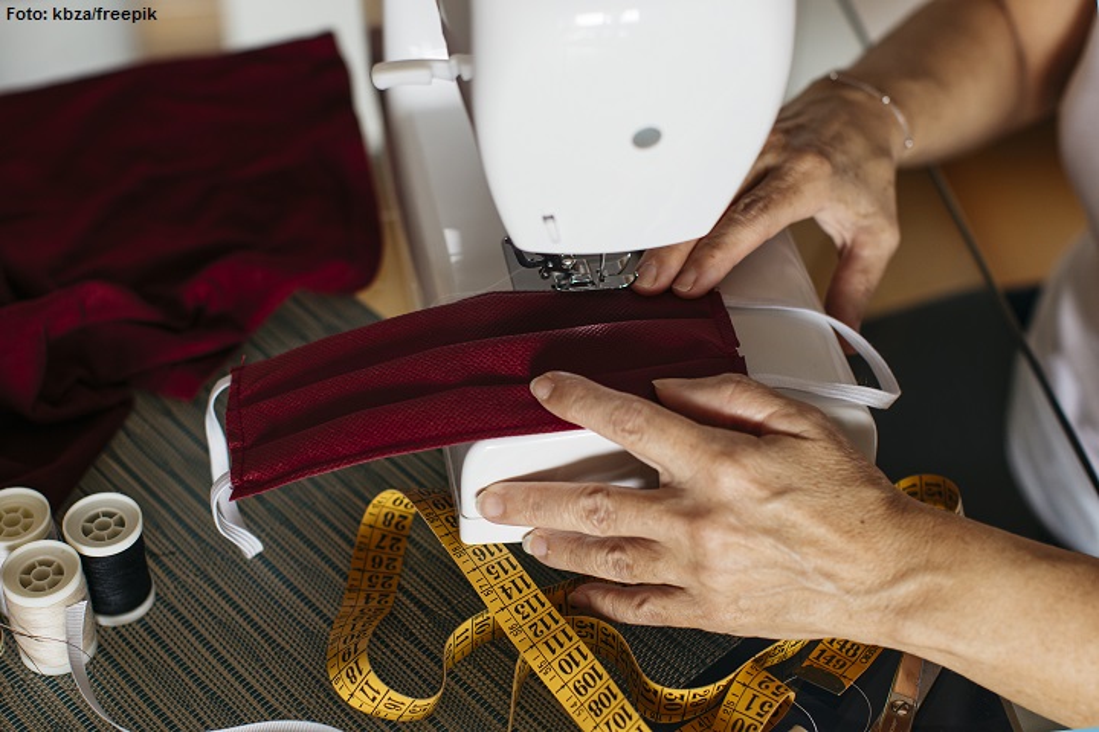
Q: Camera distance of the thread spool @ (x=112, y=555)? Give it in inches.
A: Somewhere near 27.7 in.
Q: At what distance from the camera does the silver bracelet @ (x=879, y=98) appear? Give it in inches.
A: 33.4 in from the camera.
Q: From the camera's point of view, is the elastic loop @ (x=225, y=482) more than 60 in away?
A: no
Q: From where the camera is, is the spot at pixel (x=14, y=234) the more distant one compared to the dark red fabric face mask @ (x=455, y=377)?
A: yes
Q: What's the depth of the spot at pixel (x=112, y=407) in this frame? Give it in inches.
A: Looks like 32.1 in.
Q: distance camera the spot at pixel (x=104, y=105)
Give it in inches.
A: I'd estimate 38.0 in.
